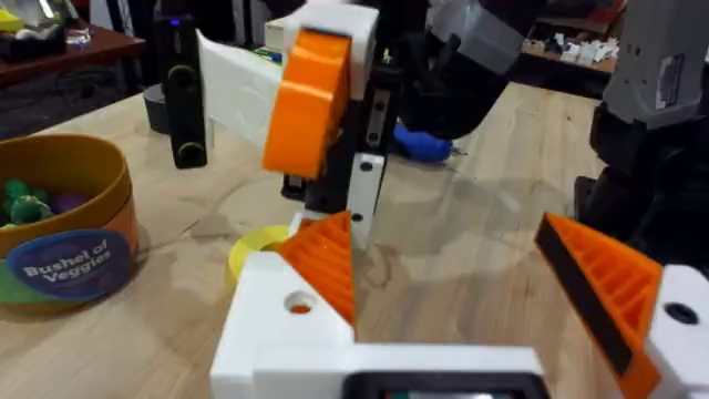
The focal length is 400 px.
Tell me the distance from the viewpoint to the spot at [76, 49]. In cm, please. A rough figure will do. Don't use digits.
one hundred sixteen centimetres
Which object lies further away from the lens, the spot at [566, 111] or the spot at [92, 166]?
the spot at [566, 111]
How far is the spot at [501, 382] from where the picture was taken in cm? A rough figure will do. Don't use digits.
eleven centimetres
Measure the straight-line distance from the spot at [625, 125] to the spot at [327, 323]. In cm, please. A rough figure will do. Don't use digits.
thirty-six centimetres
Work out how far the spot at [90, 103] is from the camera's viewpoint. In cm, please. A rough figure will do. Don't use digits.
two hundred sixty-five centimetres
How far is the spot at [327, 323] from where the picture was taken in cm? A rough figure will do. Don't use digits.
fifteen centimetres
How far away from the viewer does the spot at [625, 125] sit in cm? A rough figure will do. Don't use digits.
thirty-seven centimetres
Measure the spot at [92, 166] to the spot at [76, 49], straight line. In cm, please. A rough figure will do. Don't use digits.
one hundred five centimetres
